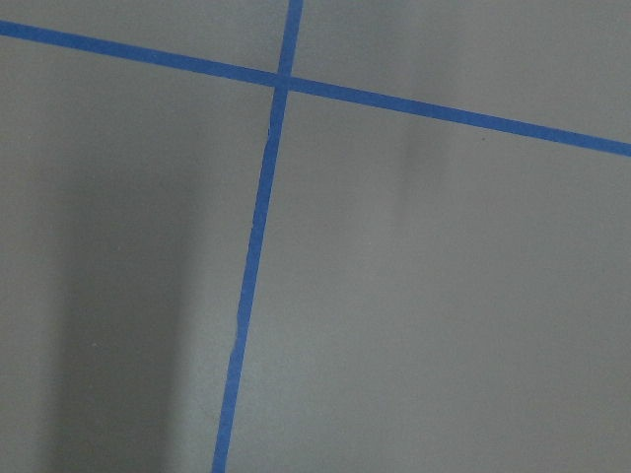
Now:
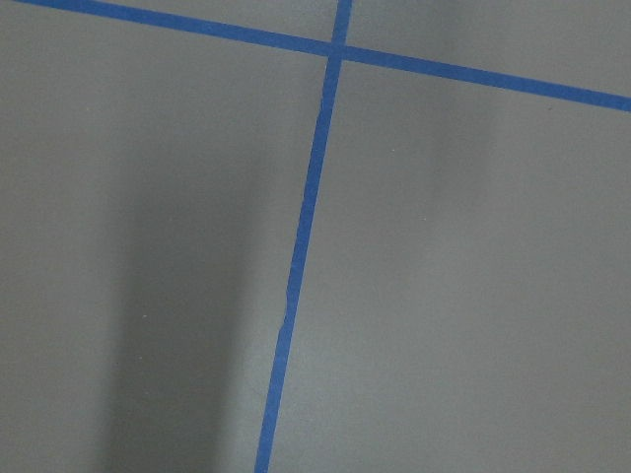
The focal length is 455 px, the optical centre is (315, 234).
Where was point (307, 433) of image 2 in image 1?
[259, 451]
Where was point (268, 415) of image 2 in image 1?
[221, 436]
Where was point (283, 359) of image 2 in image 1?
[235, 381]
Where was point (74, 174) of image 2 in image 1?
[16, 204]
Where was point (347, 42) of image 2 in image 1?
[293, 74]
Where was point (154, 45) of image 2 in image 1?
[98, 73]
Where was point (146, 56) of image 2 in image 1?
[90, 84]
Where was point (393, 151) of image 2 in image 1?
[339, 179]
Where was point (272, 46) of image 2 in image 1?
[219, 76]
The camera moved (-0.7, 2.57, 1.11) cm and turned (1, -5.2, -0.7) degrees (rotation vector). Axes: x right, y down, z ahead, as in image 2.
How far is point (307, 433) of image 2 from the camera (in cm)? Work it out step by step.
In image 1: (259, 451)
Lens distortion: small
With the camera's turn undone = (259, 451) rotated by (-1, 5.2, 0.7) degrees = (298, 459)
Parallax in y = 459 - 433 = 26 px
Pixels from centre = 459 - 234 = 225 px
Depth = (focal length * move down - pixels from centre * move ahead) / parallax = (455 * 2.57 - 225 * 1.11) / 26 = (1169.35 - 249.75) / 26 = 919.6 / 26 = 35.4 cm
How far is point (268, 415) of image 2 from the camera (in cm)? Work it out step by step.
In image 1: (221, 436)
Lens distortion: small
With the camera's turn undone = (221, 436) rotated by (-1, 5.2, 0.7) degrees = (260, 442)
Parallax in y = 442 - 415 = 27 px
Pixels from centre = 442 - 234 = 208 px
Depth = (focal length * move down - pixels from centre * move ahead) / parallax = (455 * 2.57 - 208 * 1.11) / 27 = (1169.35 - 230.88) / 27 = 938.47 / 27 = 34.8 cm
